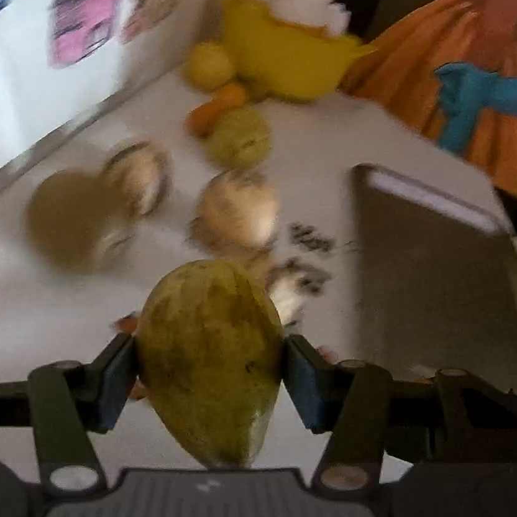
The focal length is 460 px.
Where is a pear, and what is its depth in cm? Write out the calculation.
Location: (210, 335)
Opposite edges: (138, 364), (281, 364)
Apparent span = 281 - 138 = 143 px
True span ~ 4.3 cm
Distance from the camera = focal length * true span / apparent span = 460 * 4.3 / 143 = 13.8 cm
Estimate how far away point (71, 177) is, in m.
0.239
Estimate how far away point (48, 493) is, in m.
0.055
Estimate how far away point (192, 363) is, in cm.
12.9
